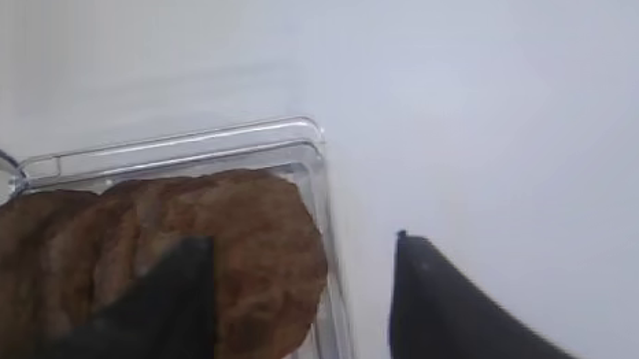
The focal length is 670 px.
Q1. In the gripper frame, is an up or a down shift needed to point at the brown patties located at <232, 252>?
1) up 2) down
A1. 2) down

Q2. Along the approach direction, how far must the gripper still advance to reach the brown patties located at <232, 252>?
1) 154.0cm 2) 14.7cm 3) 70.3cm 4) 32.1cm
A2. 2) 14.7cm

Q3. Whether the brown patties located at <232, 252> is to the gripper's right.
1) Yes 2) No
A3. 2) No

